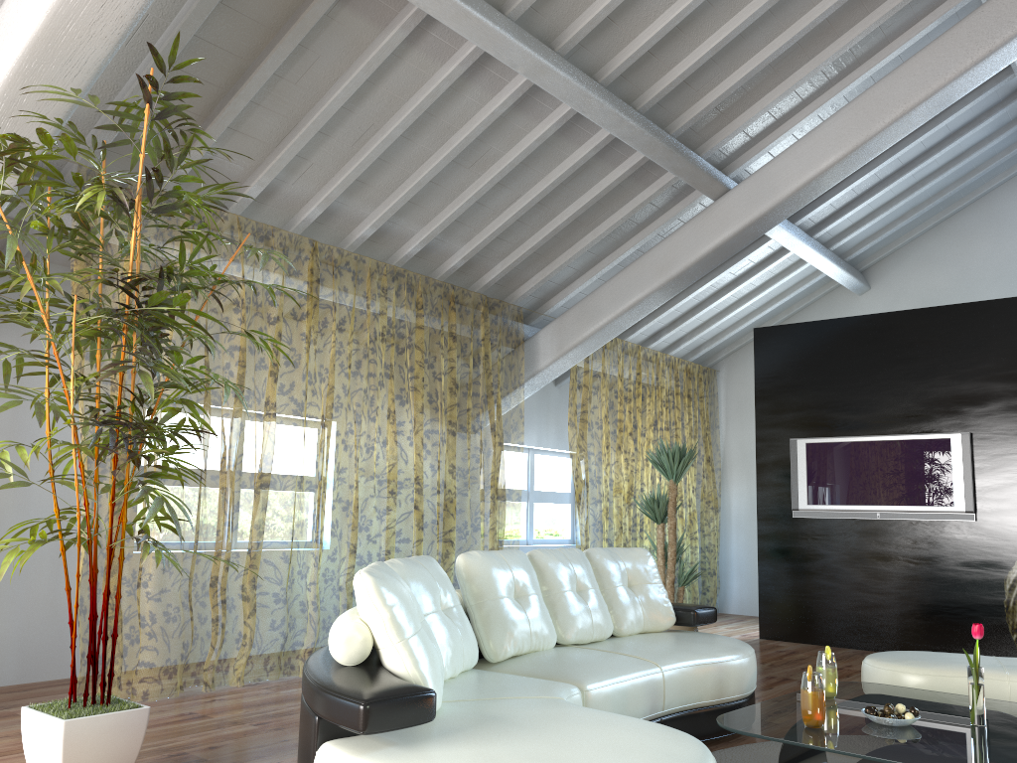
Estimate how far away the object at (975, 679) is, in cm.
288.9
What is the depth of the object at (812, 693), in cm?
279.1
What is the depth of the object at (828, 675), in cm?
325.2
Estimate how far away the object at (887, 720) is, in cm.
286.3
